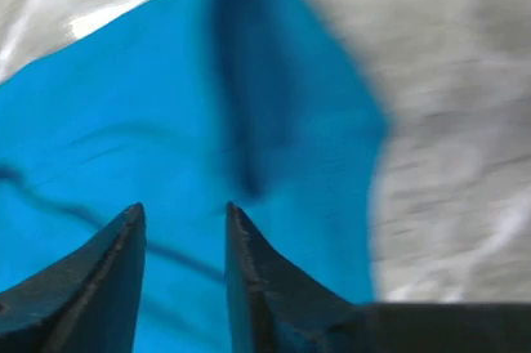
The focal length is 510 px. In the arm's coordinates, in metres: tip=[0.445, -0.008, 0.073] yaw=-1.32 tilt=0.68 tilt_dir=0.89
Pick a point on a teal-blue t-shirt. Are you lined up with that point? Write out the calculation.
Teal-blue t-shirt: at (214, 95)
Where the gripper would land if it went straight down: (250, 159)
Gap right in the picture ≈ -0.016 m
Gap up in the picture ≈ 0.024 m
Picture right, in the arm's axes = (cos(yaw), sin(yaw)) = (cos(-1.32), sin(-1.32)) = (0.248, -0.969)
Picture up, in the arm's axes = (-sin(yaw), cos(yaw)) = (0.969, 0.248)
Move = gap right × picture right + gap up × picture up = -0.016 × (0.248, -0.969) + 0.024 × (0.969, 0.248) = (0.019, 0.021) m
Goal = tip + move = (0.445, -0.008) + (0.019, 0.021) = (0.464, 0.013) m
Distance to move = √(0.019² + 0.021²) = 0.028 m
Lined up (within 0.02 m)? 0.028 ≥ 0.02, so no
